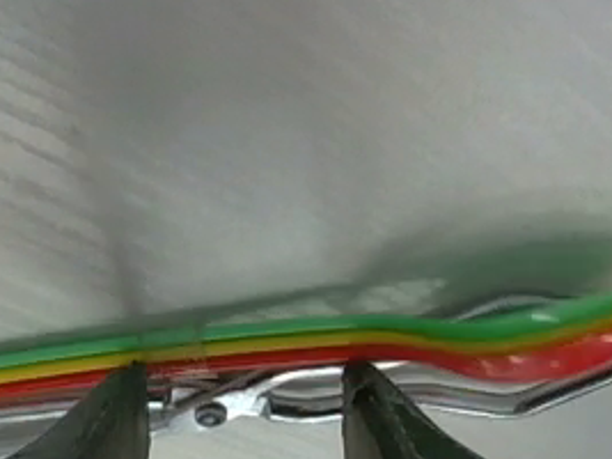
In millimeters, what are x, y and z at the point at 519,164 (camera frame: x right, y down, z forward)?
(29, -9, 125)

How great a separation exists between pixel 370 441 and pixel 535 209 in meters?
0.044

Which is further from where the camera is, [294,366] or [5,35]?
[294,366]

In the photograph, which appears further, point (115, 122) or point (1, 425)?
point (1, 425)

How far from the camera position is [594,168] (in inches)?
5.00

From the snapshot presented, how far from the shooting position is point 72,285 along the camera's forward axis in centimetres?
13.8

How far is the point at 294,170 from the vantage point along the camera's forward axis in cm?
12.3

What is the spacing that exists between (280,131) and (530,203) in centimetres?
3.9

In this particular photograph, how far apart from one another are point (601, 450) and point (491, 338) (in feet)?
0.213

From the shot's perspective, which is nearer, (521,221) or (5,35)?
(5,35)

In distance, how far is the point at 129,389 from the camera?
0.127 m

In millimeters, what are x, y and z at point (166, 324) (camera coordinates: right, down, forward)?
(-23, 16, 147)

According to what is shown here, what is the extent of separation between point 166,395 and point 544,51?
8.5 centimetres

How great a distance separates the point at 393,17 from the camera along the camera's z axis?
10.5cm

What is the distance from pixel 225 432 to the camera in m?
0.176

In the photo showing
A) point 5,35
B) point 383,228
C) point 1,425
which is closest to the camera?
point 5,35

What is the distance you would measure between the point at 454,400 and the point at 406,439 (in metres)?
0.063

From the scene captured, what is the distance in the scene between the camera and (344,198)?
0.128m

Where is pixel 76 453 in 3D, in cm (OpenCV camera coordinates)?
(-2.6, 2.5, 9.9)

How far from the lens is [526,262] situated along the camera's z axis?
0.142 metres

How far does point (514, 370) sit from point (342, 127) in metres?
0.055

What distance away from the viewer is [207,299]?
143mm

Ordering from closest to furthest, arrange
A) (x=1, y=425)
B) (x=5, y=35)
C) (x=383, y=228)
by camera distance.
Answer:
(x=5, y=35) < (x=383, y=228) < (x=1, y=425)
